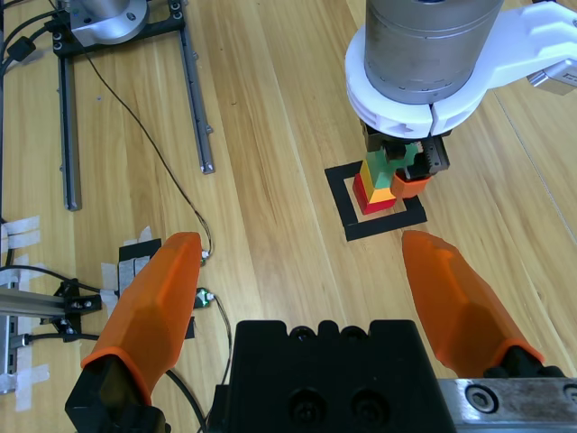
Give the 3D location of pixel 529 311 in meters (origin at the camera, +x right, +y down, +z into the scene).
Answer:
(0.270, 0.098, 0.391)

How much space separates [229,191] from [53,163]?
26.5 cm

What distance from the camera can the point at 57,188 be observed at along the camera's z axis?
48.8 centimetres

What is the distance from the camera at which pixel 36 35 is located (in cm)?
56.6

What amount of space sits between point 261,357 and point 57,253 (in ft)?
1.592

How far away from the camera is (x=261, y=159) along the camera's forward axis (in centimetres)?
47.8

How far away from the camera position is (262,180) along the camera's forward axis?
0.468 meters

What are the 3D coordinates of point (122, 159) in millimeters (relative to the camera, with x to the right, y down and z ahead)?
(-234, -91, 495)

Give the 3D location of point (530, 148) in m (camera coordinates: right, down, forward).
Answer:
(0.313, -0.098, 0.451)

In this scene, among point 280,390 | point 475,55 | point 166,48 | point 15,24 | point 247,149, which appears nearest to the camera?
point 280,390

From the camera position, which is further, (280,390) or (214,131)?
(214,131)

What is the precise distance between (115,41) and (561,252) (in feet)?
2.180

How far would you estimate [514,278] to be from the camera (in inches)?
15.89

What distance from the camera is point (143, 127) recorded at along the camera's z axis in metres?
0.508

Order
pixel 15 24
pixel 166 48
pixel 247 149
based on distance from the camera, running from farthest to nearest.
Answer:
pixel 15 24 > pixel 166 48 > pixel 247 149

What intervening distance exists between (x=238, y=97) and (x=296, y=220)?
0.678 feet

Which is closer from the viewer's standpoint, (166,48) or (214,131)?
(214,131)

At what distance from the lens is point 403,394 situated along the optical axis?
0.219ft

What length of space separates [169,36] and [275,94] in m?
0.209

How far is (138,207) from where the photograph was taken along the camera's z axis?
18.52 inches

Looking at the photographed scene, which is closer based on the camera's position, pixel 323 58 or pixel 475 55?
pixel 475 55

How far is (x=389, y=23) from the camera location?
167 mm

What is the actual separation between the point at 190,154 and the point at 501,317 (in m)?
0.455
